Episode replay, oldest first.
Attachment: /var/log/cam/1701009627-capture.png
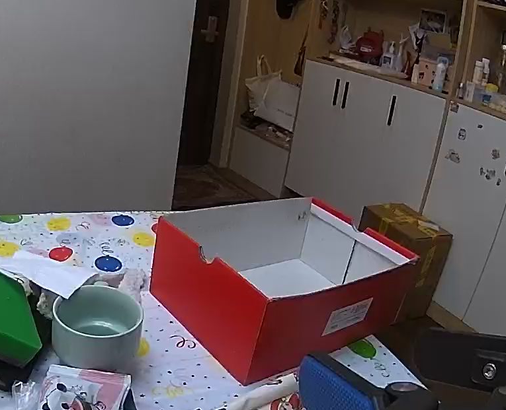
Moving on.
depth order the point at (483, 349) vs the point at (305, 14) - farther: the point at (305, 14)
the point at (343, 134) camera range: 2.6 m
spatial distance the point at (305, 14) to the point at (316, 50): 0.5 m
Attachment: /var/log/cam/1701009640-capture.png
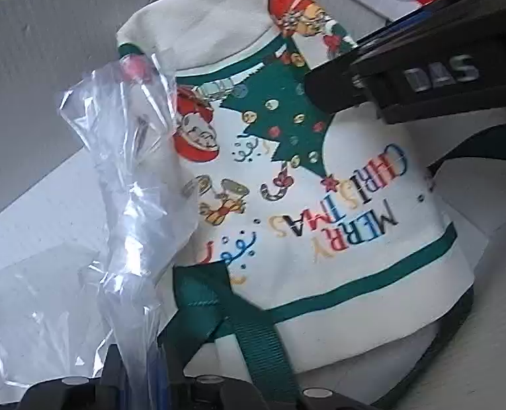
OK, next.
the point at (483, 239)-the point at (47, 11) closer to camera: the point at (47, 11)
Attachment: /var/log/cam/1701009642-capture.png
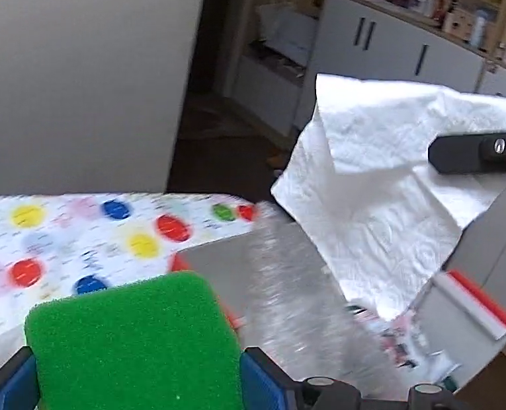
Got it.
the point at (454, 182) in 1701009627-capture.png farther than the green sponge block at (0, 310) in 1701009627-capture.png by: 1.7 m
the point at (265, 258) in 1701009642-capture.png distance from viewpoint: 0.4 m
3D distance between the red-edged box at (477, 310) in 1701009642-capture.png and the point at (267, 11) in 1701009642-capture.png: 2.8 m
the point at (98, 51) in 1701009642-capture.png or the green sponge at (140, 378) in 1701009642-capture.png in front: the green sponge at (140, 378) in 1701009642-capture.png
